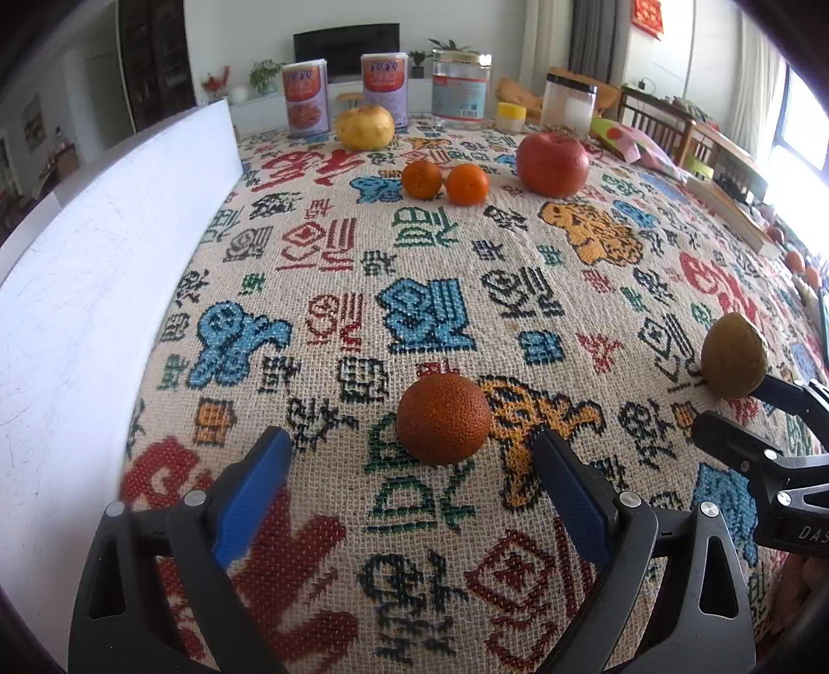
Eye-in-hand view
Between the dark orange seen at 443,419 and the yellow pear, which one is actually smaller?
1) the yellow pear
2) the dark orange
2) the dark orange
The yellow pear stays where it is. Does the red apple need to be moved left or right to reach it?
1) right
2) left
2) left
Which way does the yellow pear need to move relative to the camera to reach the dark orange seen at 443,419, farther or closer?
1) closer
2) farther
1) closer
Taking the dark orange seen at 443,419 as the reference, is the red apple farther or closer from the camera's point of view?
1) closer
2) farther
2) farther
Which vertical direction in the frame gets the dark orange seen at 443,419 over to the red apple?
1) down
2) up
2) up
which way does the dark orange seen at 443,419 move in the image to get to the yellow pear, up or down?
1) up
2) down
1) up
